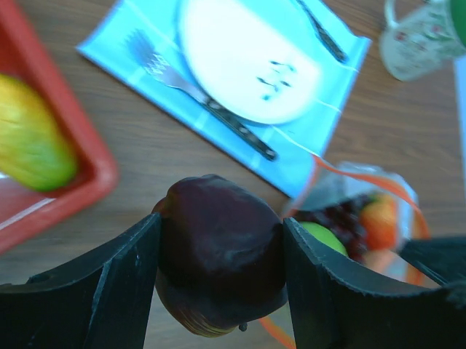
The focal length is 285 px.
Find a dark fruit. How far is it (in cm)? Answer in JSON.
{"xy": [215, 284], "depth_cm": 12.0}
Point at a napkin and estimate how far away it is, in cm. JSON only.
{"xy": [313, 139], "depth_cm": 40.1}
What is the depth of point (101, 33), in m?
0.29
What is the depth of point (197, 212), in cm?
13.6
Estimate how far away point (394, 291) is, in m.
0.06
